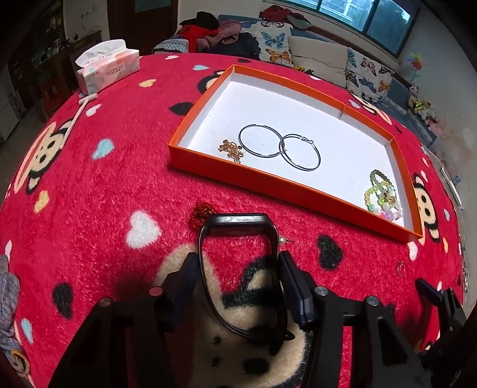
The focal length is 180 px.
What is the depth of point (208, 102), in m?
0.181
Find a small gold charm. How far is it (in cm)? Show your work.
Pixel: (231, 147)
Edge pixels: (222, 143), (242, 157)
Size in the image = sqrt((242 - 222)^2 + (157 - 143)^2) = 24 px
Real size ≈ 2.4 cm
Distance from the camera = focal length * real size / size in the image = 180 * 2.4 / 24 = 18.0 cm
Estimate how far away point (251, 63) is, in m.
0.299
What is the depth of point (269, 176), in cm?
13.0
